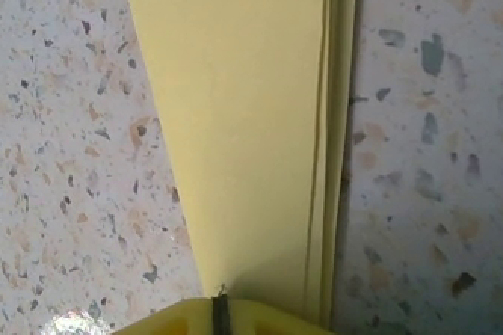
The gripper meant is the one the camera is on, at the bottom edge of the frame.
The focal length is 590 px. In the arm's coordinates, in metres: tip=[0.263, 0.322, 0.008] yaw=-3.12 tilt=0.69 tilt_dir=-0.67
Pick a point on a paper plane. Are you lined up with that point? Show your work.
Paper plane: at (230, 5)
Going straight down, the gripper lands at: (236, 326)
Error right in the picture ≈ 0.004 m
Error up in the picture ≈ 0.051 m
Picture right, in the arm's axes = (cos(yaw), sin(yaw)) = (cos(-3.12), sin(-3.12)) = (-1.000, -0.022)
Picture up, in the arm's axes = (-sin(yaw), cos(yaw)) = (0.022, -1.000)
Move = error right × picture right + error up × picture up = 0.004 × (-1.000, -0.022) + 0.051 × (0.022, -1.000) = (-0.003, -0.051) m
Target = tip + move = (0.263, 0.322) + (-0.003, -0.051) = (0.260, 0.271) m
Distance to move = √((-0.003)² + (-0.051)²) = 0.051 m
Lined up (within 0.02 m)? 0.051 ≥ 0.02, so no
